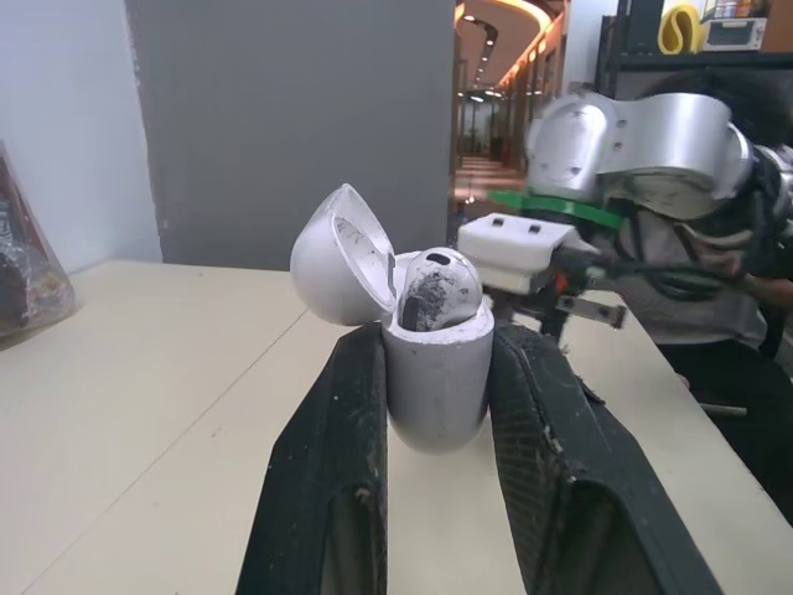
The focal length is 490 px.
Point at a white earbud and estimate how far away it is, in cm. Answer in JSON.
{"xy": [441, 296], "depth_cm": 8.3}
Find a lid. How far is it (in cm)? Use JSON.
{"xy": [342, 253], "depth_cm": 8.3}
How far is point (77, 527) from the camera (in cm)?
27.2
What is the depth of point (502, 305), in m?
0.264
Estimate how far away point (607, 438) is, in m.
0.063
